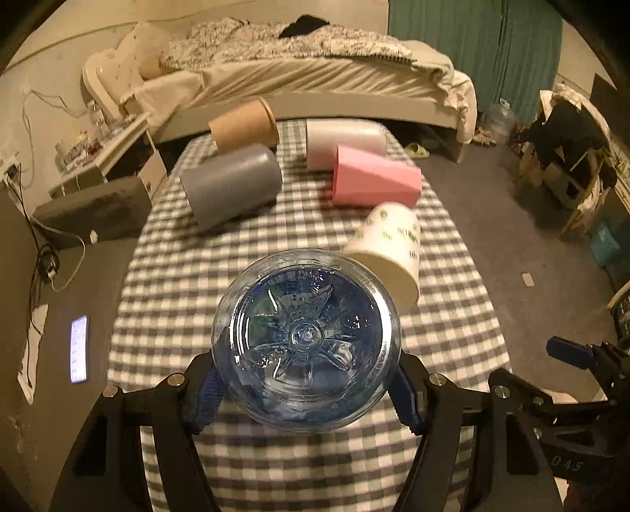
depth from camera for the blue cup at (306,341)
[a] 4.2 centimeters
[b] 8.5 centimeters
Answer: b
How far from the blue cup at (306,341) is the point at (414,378)?
[a] 17.9 centimeters
[b] 4.4 centimeters
[c] 7.0 centimeters
[d] 11.2 centimeters
Answer: b
Looking at this photo, what's the depth of the point at (117,137)?
[a] 65.4 centimeters
[b] 93.2 centimeters
Answer: a
Estimate depth: the point at (485,386).
[a] 35.3 centimeters
[b] 23.3 centimeters
[c] 15.3 centimeters
[d] 10.1 centimeters
Answer: c
Is it the point at (414,378) or the point at (508,291) that's closer to the camera?
[a] the point at (414,378)
[b] the point at (508,291)
Answer: a
Is the camera more than 11 centimeters away from the point at (413,305)?
[a] Yes
[b] No
Answer: a
